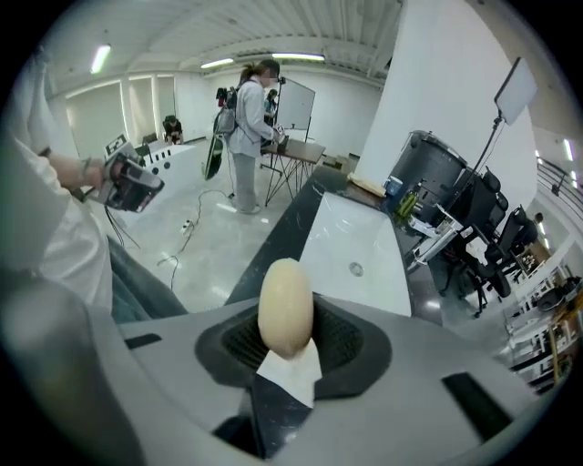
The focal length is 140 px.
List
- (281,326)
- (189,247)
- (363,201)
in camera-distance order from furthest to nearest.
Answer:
(189,247) > (363,201) > (281,326)

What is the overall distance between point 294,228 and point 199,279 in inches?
44.13

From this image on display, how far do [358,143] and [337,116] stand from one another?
1040mm

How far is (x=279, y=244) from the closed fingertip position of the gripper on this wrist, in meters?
0.212

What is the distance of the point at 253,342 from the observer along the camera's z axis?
0.238 feet

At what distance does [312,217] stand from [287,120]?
2861 millimetres

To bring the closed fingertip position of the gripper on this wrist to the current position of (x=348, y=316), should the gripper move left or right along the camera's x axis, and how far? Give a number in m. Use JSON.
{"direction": "right", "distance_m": 0.039}

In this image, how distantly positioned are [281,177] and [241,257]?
71.06 inches

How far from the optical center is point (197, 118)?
342.0 cm

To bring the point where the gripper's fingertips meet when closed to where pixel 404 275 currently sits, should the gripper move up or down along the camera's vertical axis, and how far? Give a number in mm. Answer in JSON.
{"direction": "down", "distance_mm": 82}

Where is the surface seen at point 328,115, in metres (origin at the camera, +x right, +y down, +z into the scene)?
(1.068, -3.345, 3.292)

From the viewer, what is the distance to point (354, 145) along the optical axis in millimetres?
3691

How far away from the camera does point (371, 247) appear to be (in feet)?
1.245

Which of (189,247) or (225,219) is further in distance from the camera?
(225,219)

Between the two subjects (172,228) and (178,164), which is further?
(178,164)

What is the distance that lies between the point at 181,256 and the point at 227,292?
60.8 centimetres

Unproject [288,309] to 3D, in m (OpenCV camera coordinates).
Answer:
(-0.002, 0.046, 0.072)

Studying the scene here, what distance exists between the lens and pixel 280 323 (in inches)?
2.72

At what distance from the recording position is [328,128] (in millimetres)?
3591

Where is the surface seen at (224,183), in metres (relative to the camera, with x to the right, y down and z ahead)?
(-1.132, -0.764, 2.114)

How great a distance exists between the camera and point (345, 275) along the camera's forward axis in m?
0.293

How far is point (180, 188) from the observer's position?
1793 mm

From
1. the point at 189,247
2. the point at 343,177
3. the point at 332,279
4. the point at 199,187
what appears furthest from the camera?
the point at 199,187

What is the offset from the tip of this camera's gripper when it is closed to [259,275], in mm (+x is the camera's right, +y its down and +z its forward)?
(-57, 37, 149)

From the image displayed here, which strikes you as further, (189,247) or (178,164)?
(178,164)

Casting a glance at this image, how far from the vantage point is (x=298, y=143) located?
1.819 metres

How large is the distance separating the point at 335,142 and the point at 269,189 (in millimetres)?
3227
